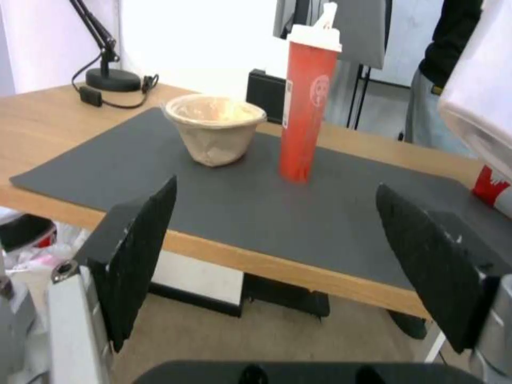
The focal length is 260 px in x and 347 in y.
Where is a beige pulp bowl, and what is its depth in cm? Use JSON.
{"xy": [216, 127], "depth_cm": 37.2}
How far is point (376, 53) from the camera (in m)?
1.749
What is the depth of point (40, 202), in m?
0.300
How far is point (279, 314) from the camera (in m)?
1.274
